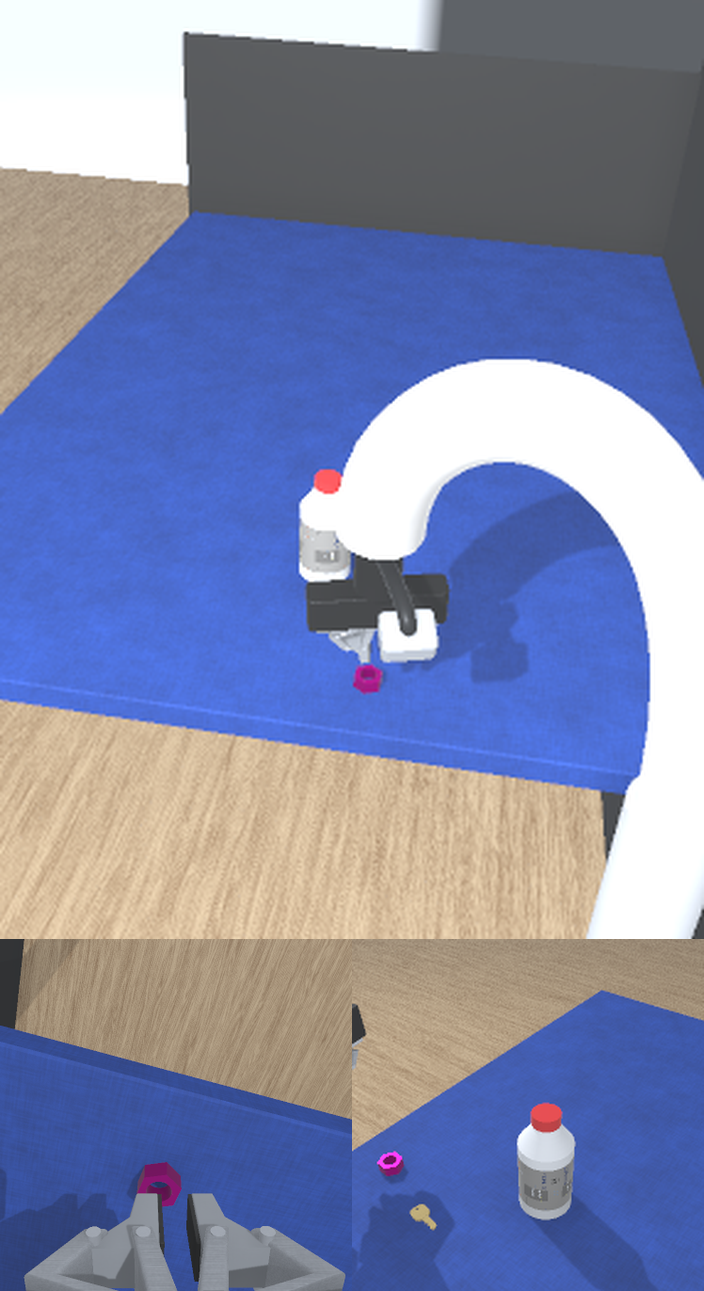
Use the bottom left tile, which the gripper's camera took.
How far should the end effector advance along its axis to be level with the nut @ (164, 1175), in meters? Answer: 0.08 m
